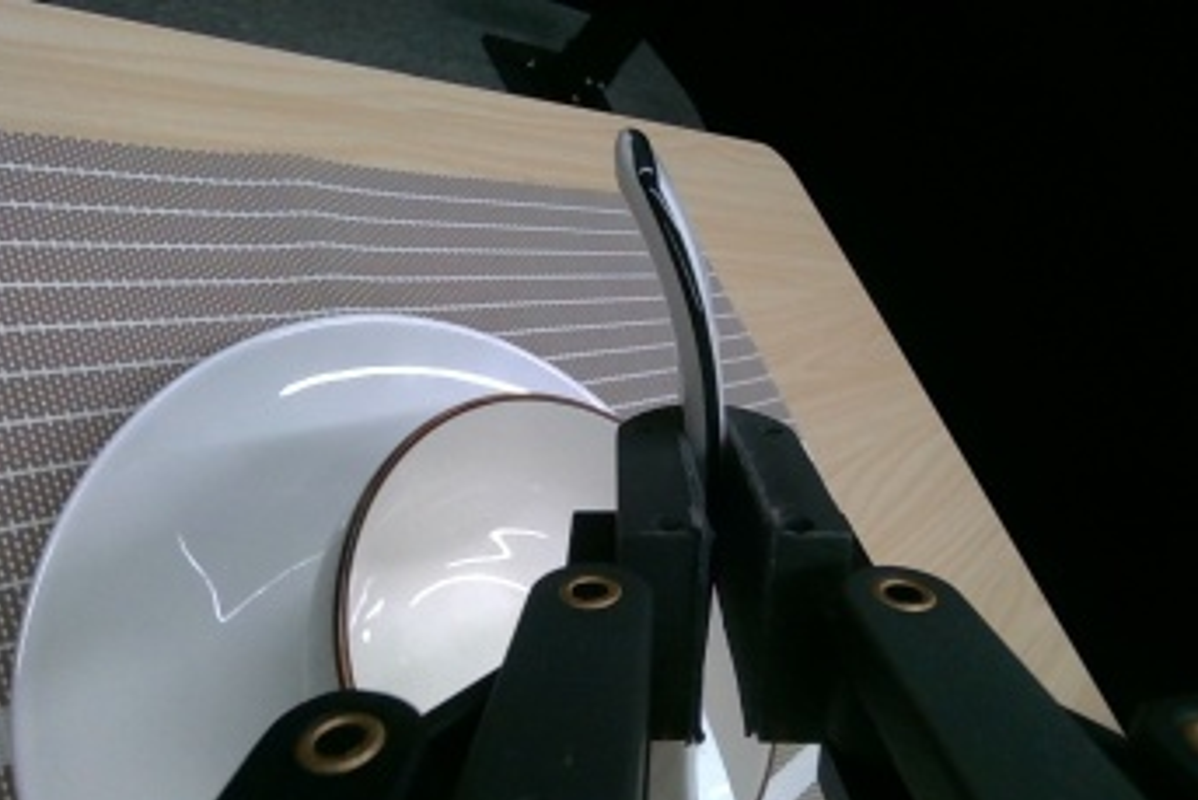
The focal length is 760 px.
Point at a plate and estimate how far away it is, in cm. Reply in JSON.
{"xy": [172, 655], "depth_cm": 17.1}
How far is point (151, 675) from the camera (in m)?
0.166
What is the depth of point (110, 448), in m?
0.171
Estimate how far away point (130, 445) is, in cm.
17.5
